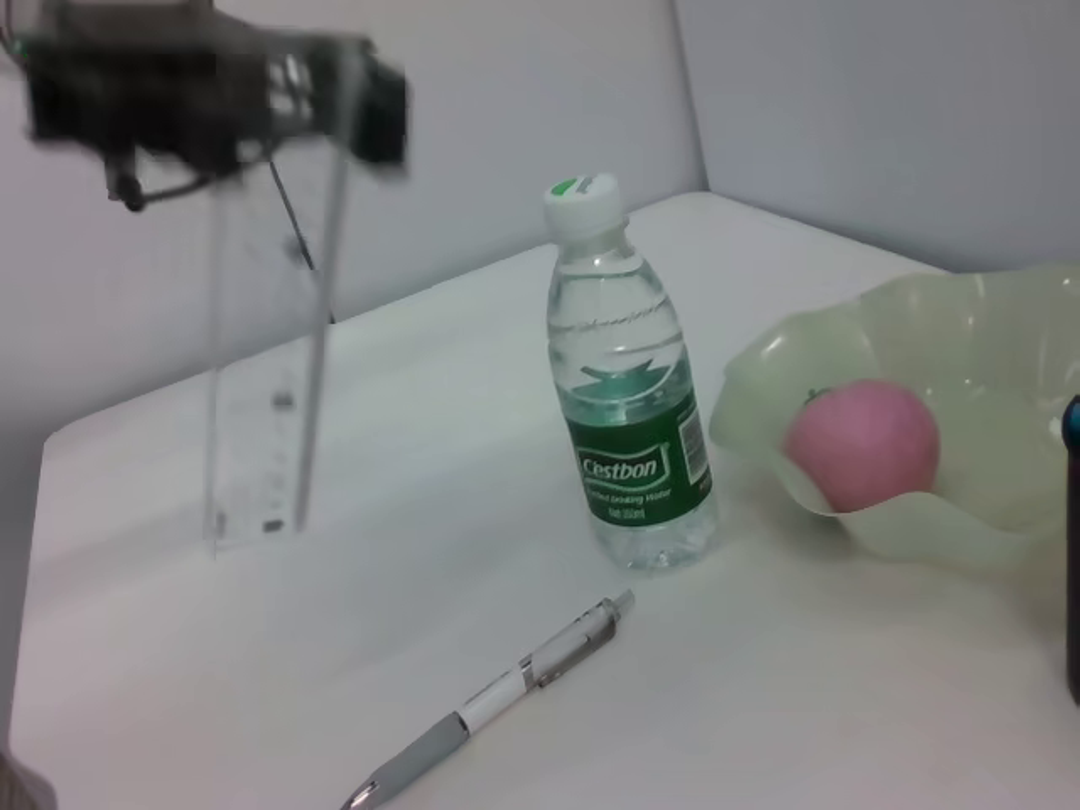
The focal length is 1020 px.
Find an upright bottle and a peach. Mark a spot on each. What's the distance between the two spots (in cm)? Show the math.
Upright bottle: at (630, 380), depth ~ 42.4 cm
Peach: at (859, 444), depth ~ 43.4 cm
Gap in the image plane ~ 10.1 cm
Depth gap = 43.4 - 42.4 = 1.0 cm
Total distance = sqrt(gap in the image plane**2 + depth gap**2) = sqrt(10.1**2 + 1.0**2) = 10.1 cm
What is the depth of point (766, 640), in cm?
41.4
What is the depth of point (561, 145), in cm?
90.1
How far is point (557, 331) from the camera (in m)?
0.432
